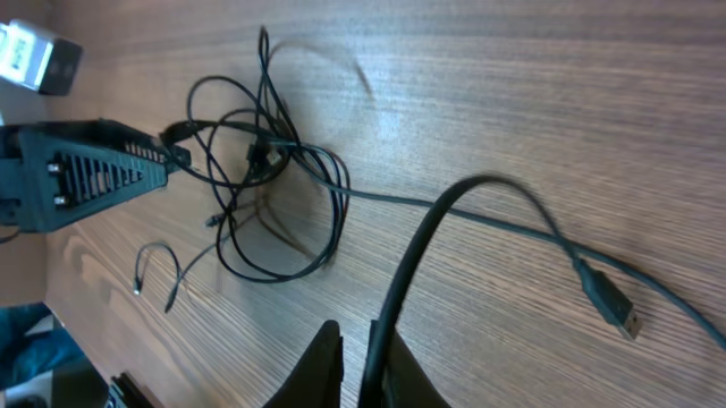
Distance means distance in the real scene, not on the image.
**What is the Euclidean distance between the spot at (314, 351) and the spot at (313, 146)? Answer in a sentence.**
The distance from the spot at (314, 351) to the spot at (313, 146) is 249 millimeters.

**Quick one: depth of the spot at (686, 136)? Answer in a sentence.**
The distance between the lens and the spot at (686, 136) is 172 millimeters.

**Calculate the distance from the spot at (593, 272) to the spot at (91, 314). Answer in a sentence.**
Measured in 3D, the distance from the spot at (593, 272) to the spot at (91, 314) is 761 millimeters.

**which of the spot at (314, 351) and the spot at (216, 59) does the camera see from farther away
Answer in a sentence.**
Of the spot at (314, 351) and the spot at (216, 59), the one farther from the camera is the spot at (216, 59).

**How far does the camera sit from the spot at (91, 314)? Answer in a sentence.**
Measured from the camera, the spot at (91, 314) is 640 millimeters away.

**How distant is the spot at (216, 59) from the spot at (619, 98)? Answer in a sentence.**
The spot at (619, 98) and the spot at (216, 59) are 360 millimeters apart.

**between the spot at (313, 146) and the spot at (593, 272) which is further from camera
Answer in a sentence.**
Of the spot at (313, 146) and the spot at (593, 272), the camera is farther from the spot at (313, 146).

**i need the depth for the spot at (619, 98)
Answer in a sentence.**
The spot at (619, 98) is at a depth of 186 millimeters.

